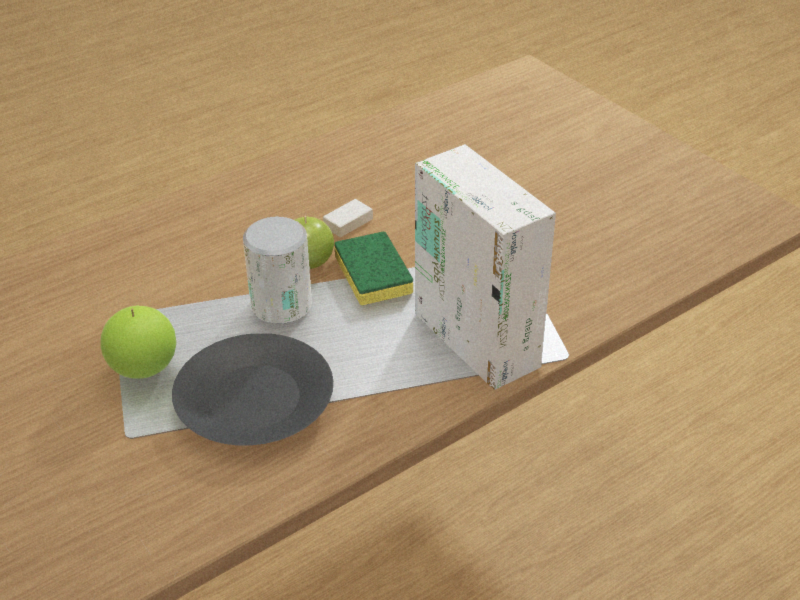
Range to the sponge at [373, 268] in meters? 1.44 meters
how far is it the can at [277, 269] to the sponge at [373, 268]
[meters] 0.15 meters
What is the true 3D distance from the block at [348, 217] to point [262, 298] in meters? 0.22 meters
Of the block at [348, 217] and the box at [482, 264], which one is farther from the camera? the block
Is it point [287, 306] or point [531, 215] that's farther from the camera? point [287, 306]
